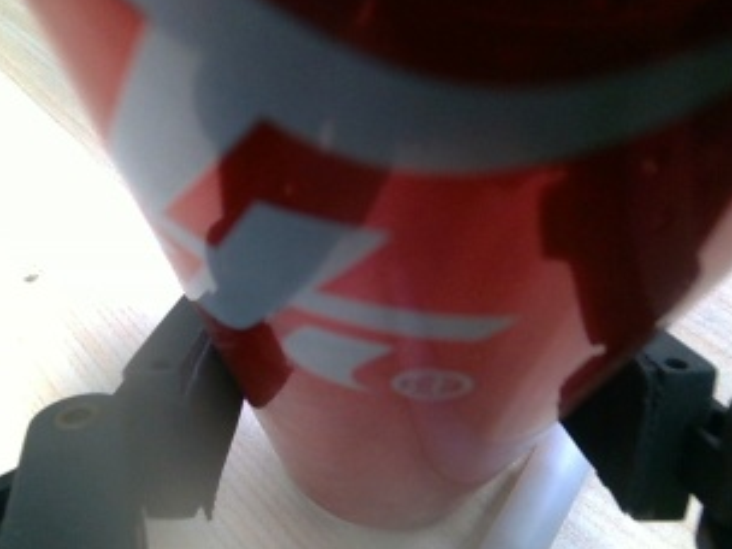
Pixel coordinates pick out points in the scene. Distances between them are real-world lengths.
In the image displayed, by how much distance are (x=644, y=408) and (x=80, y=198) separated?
0.175m

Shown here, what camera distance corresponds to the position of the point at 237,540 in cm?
12.0

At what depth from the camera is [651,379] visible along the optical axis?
0.237 ft

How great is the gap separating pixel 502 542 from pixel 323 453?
0.062 m

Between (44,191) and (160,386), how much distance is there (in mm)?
142

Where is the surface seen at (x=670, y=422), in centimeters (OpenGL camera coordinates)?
(4.1, -2.0, -7.2)

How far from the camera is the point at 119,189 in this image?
177mm

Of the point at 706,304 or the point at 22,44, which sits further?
the point at 22,44

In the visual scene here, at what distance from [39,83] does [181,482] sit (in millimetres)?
202

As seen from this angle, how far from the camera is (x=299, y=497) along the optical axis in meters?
0.126

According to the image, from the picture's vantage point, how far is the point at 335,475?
0.080 metres

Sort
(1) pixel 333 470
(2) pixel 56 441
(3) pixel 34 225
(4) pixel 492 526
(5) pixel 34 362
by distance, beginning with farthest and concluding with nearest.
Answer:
(3) pixel 34 225
(5) pixel 34 362
(4) pixel 492 526
(1) pixel 333 470
(2) pixel 56 441

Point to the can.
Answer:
(415, 290)

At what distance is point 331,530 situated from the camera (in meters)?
0.122

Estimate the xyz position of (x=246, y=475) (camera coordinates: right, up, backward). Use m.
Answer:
(-0.030, -0.050, -0.128)

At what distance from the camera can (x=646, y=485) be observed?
2.96 inches

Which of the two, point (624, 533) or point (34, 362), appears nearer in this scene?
point (624, 533)

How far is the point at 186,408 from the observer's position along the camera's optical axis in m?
0.070
